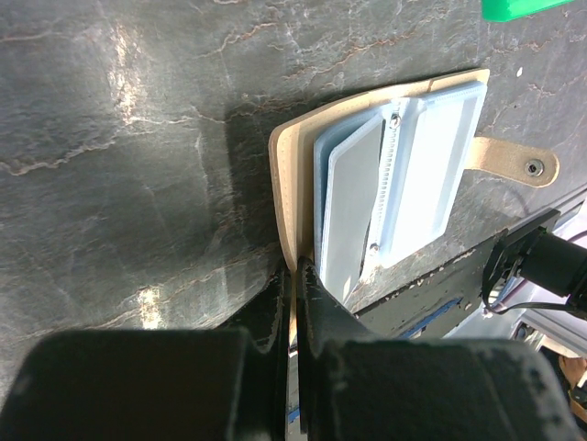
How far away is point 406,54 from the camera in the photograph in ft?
0.500

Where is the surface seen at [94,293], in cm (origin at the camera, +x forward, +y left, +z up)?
(10.8, 6.2, -2.2)

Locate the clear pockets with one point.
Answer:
(431, 147)

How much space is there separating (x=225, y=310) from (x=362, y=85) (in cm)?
10.8

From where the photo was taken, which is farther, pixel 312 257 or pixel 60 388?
pixel 312 257

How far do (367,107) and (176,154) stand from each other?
0.078 m

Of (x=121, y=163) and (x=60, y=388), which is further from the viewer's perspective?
(x=121, y=163)

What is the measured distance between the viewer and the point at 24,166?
0.083 metres

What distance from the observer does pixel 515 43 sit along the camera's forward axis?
211mm

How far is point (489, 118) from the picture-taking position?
23.3 cm

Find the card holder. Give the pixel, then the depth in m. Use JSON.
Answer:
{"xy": [286, 175], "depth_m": 0.118}

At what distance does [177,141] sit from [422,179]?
0.425 feet

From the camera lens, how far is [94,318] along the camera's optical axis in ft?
0.367

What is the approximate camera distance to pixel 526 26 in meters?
0.210

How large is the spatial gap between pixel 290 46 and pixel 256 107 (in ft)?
0.072

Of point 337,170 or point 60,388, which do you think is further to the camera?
point 337,170

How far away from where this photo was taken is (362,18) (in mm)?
128

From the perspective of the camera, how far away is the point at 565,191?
500mm

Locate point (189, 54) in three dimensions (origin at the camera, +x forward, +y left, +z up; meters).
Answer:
(0.095, 0.029, 0.045)
